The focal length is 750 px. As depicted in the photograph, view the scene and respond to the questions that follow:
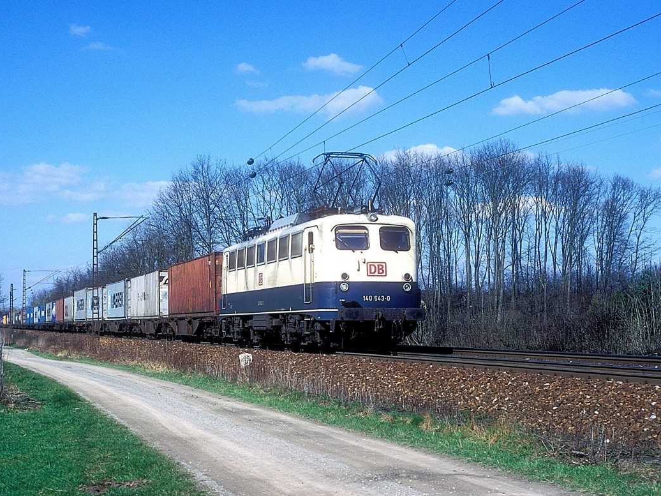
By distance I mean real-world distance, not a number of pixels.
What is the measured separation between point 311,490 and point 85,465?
3.03 meters

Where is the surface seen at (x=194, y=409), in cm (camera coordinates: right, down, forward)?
(-266, 317, 1470)

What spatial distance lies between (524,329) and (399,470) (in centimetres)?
2490

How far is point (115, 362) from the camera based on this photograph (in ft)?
103

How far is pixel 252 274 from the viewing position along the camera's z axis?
2430cm

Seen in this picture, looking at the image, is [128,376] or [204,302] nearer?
[128,376]

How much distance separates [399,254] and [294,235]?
118 inches

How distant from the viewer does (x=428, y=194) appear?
186ft

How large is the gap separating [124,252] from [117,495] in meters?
72.7

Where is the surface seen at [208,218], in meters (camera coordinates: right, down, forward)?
(-9.63, -2.31, 59.00)

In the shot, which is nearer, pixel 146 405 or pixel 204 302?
pixel 146 405

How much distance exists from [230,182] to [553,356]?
44.3 m

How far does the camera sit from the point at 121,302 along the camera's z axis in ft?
152

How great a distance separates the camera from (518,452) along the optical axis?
391 inches

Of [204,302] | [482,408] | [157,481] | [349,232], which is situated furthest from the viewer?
[204,302]

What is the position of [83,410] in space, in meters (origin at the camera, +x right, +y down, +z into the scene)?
(-4.78, 3.15, 14.41)

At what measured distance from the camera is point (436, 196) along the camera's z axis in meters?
56.7

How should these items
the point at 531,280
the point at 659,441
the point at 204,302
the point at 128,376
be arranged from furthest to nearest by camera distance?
the point at 531,280 > the point at 204,302 > the point at 128,376 > the point at 659,441

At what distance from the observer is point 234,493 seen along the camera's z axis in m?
7.70

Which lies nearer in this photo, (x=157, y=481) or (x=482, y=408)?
(x=157, y=481)

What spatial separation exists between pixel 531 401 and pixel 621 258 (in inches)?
2087

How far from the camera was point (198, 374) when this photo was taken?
22.8 m

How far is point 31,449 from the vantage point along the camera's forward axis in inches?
395
